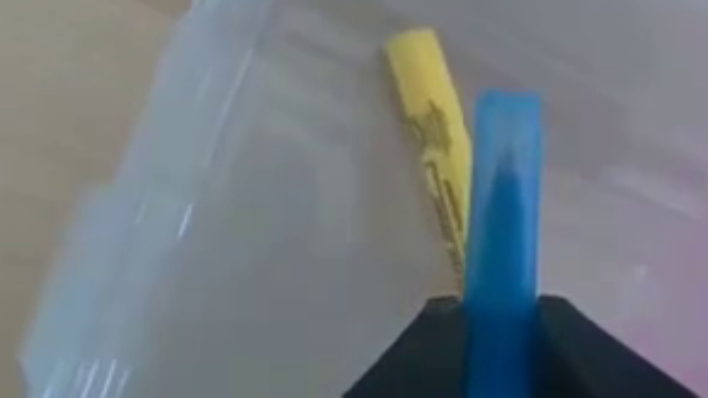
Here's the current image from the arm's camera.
For this image, determine the depth of the spot at [495, 54]. Answer in cm.
From the lens, the spot at [495, 54] is about 14.4cm away.

Is the spot at [498, 59] farther from the camera than the spot at [510, 175], or is it the other way around?
Of the pair the spot at [498, 59] and the spot at [510, 175], the one farther out is the spot at [498, 59].

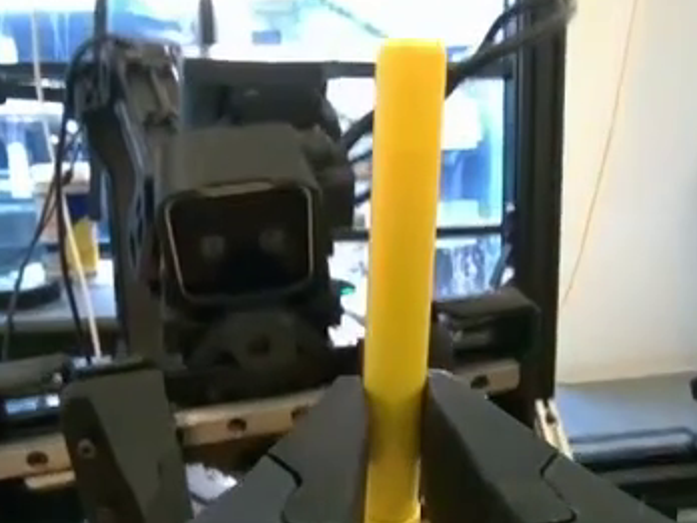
For this image, determine the depth of the spot at [591, 185]. Answer in cm.
From the lens, the spot at [591, 185] is about 289.5cm away.

Is the spot at [157, 391] farther from the camera than the spot at [325, 443], or is it the other way around?
Of the pair the spot at [157, 391] and the spot at [325, 443], the one farther out is the spot at [157, 391].

